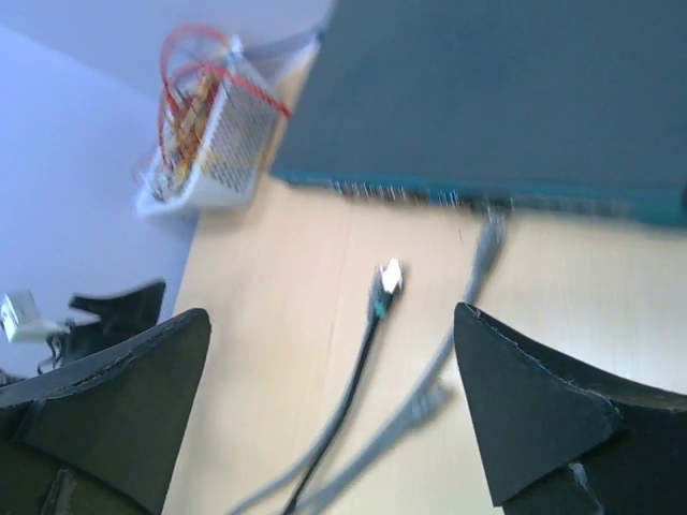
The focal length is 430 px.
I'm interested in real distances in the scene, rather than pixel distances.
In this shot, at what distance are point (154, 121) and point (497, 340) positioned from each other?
0.929 metres

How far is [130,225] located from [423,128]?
2.248ft

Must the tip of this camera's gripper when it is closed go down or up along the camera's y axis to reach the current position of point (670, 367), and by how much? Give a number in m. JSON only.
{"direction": "down", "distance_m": 0.032}

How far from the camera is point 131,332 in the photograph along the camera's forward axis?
517mm

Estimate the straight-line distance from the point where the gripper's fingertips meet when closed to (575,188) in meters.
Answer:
0.157

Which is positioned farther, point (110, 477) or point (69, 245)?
point (69, 245)

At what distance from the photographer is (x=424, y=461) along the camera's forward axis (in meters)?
0.282

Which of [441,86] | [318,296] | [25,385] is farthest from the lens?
[318,296]

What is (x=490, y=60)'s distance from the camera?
30.9cm

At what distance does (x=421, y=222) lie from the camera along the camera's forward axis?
36.7 cm

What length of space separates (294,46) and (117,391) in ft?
2.202

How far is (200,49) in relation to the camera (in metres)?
0.693

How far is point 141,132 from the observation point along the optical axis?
2.788 feet

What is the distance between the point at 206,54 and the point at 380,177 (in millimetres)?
506

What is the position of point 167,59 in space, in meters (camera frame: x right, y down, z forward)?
(-0.306, -0.347, 0.723)

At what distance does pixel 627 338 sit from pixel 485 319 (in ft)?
0.467

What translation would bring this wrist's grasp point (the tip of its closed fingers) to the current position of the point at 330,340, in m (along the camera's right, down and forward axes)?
(-0.010, 0.057, 0.255)

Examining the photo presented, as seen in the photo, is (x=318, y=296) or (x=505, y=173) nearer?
(x=505, y=173)

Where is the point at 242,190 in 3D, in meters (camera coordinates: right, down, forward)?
(-0.154, -0.105, 0.632)

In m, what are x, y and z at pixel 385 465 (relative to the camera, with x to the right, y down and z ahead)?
(0.029, 0.147, 0.304)

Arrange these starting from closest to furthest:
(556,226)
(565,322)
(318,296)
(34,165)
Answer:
(565,322)
(556,226)
(318,296)
(34,165)

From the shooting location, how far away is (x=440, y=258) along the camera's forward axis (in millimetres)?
336

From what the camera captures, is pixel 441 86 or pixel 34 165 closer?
pixel 441 86

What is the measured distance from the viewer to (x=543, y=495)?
0.083 m

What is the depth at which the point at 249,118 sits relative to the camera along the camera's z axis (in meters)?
0.618

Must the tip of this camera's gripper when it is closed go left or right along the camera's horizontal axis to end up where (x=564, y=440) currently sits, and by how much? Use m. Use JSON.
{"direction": "right", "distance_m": 0.044}

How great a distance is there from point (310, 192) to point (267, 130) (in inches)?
6.89
